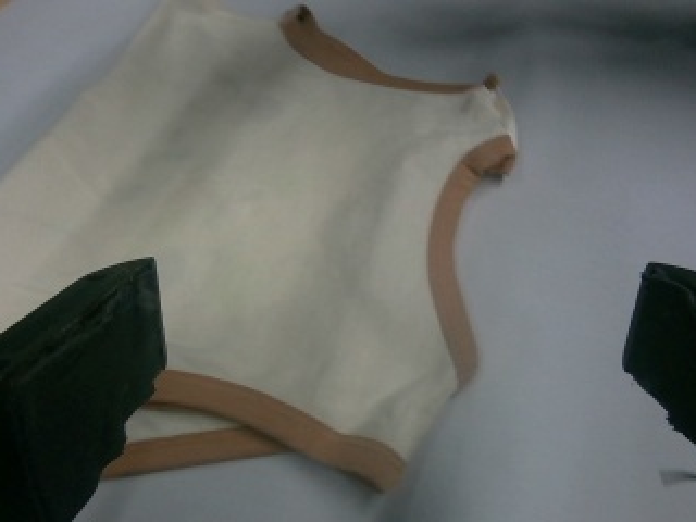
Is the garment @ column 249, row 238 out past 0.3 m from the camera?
No.
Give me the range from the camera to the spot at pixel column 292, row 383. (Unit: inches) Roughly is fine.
Around 7 in.
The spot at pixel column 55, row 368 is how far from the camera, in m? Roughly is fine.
Around 0.06 m.
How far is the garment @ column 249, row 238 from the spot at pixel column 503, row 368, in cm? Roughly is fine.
Around 12 cm.
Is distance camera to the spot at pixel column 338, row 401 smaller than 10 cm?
No.
